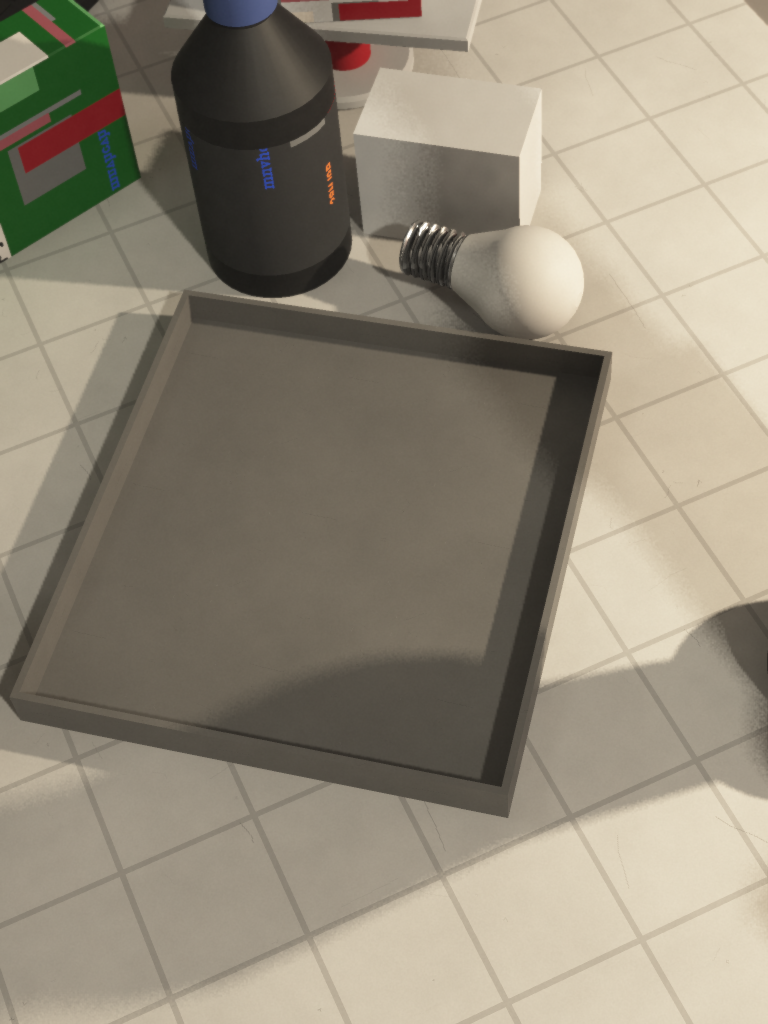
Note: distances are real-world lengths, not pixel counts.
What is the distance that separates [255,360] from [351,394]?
0.158ft

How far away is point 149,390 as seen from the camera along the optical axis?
759 millimetres

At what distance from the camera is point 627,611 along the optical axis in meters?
0.697

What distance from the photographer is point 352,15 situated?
0.818 metres

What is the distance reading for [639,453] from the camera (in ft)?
2.435

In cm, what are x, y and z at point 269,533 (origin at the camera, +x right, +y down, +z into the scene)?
(-4.7, 0.9, 72.7)

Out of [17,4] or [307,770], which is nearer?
[307,770]

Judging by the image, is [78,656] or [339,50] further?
[339,50]

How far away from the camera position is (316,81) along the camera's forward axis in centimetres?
73.1

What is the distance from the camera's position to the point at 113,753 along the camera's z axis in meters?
0.675

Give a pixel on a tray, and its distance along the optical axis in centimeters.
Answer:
(327, 550), 72.0 centimeters

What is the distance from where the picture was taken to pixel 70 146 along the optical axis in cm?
81.7

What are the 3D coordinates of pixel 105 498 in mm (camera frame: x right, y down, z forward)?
(-115, -6, 729)

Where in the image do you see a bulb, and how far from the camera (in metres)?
(501, 274), 0.748 metres

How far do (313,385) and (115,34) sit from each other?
0.893 ft

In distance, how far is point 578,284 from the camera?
75.7 centimetres

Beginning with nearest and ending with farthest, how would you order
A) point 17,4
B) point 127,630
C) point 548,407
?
point 127,630 → point 548,407 → point 17,4

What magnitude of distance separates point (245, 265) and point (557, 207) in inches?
5.97

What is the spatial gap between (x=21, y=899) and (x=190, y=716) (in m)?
0.092
